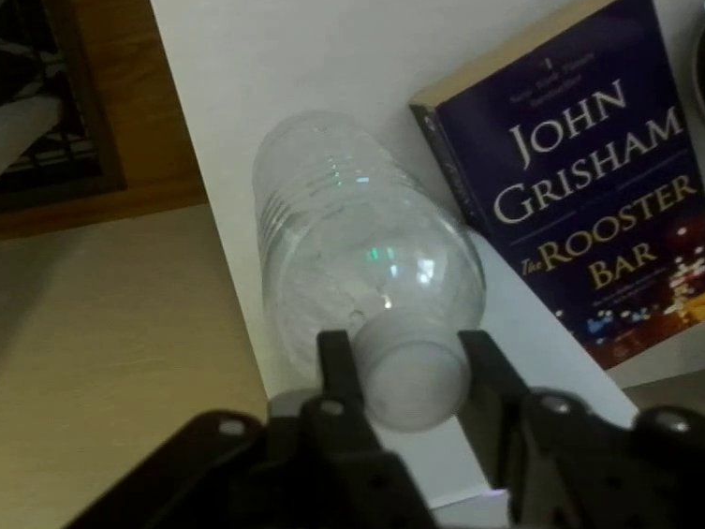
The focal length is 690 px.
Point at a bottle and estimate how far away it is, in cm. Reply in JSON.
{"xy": [362, 233], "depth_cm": 18.9}
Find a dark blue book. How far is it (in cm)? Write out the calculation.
Location: (589, 177)
Edges: (485, 236), (689, 135)
Span in pixels = sqrt((689 - 485)**2 + (236 - 135)**2) = 228 px
Physical span ~ 10.5 cm
Depth = focal length * physical span / span in pixels = 690 * 10.5 / 228 = 31.8 cm
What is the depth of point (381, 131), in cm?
34.2
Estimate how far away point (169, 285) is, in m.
0.788
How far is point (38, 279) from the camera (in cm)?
87.1
